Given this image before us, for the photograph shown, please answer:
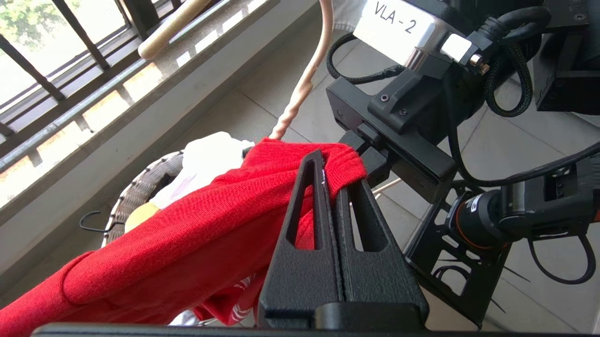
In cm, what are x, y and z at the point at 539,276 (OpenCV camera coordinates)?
(83.0, 36.7, 104.7)

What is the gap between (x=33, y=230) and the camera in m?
0.79

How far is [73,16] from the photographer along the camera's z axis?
2.107 feet

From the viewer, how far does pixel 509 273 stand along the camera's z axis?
103.0cm

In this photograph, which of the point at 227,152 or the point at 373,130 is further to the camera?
the point at 227,152

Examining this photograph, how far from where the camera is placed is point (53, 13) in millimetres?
648

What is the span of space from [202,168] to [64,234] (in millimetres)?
580

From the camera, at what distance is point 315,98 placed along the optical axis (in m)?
1.18

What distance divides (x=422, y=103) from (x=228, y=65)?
95.6cm

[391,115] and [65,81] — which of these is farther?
[65,81]

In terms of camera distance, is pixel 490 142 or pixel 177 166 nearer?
pixel 177 166

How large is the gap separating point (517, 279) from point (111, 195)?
137.1 centimetres

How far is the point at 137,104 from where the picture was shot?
2.646 feet

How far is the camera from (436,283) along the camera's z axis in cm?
51.1

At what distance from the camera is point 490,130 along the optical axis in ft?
3.91

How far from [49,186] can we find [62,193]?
0.177 feet

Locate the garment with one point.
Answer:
[187,234]

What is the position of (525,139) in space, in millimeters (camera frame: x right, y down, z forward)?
(904, -129, 1212)

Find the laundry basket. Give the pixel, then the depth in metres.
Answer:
(136, 196), 0.670 metres
